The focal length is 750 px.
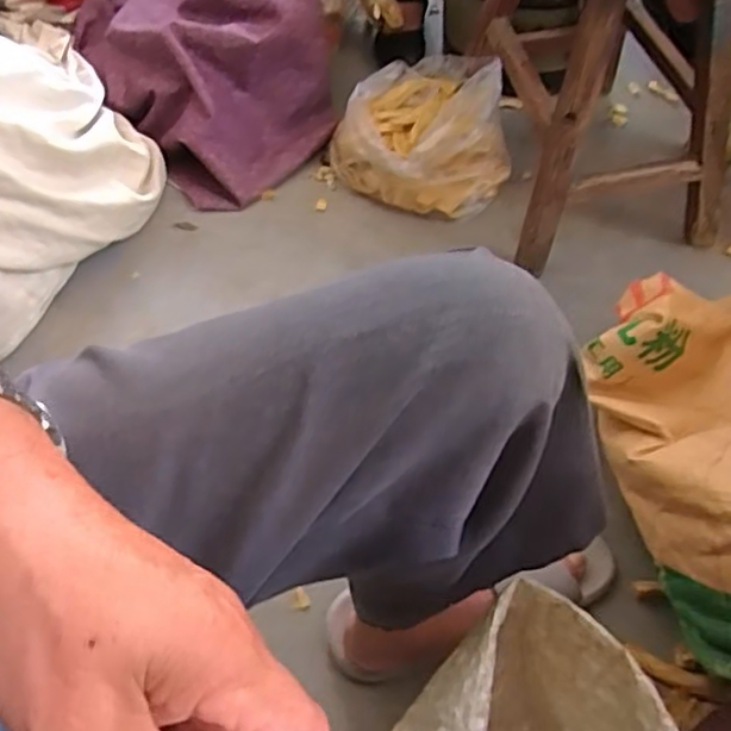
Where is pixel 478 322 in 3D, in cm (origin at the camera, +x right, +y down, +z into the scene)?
(5.1, -2.1, 35.1)

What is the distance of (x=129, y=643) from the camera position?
20.3 cm

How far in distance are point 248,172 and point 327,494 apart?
0.840 meters

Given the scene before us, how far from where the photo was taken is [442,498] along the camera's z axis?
0.375m

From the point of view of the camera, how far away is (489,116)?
1.021 m

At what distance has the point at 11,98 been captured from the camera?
86.9 centimetres

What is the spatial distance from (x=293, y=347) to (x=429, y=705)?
23.0 centimetres

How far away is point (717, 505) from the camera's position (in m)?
0.623

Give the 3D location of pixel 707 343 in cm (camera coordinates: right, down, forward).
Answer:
(34.6, -2.5, 79.1)

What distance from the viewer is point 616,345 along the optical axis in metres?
0.745

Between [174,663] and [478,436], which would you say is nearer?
[174,663]

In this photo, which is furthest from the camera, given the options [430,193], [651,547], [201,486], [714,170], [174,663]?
[430,193]

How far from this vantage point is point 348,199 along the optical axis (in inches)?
43.26

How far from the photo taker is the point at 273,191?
42.89 inches

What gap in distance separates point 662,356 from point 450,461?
1.479 ft

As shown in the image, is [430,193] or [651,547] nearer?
[651,547]

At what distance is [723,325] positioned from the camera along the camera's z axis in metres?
0.784

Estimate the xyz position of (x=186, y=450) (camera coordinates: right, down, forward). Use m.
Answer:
(-0.085, 0.040, 0.353)

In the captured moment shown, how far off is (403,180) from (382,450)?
2.370ft

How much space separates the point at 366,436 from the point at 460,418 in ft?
0.147

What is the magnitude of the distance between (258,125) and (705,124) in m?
0.624

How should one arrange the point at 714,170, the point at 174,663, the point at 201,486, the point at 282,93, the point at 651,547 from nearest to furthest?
the point at 174,663, the point at 201,486, the point at 651,547, the point at 714,170, the point at 282,93

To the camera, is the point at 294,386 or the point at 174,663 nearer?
the point at 174,663
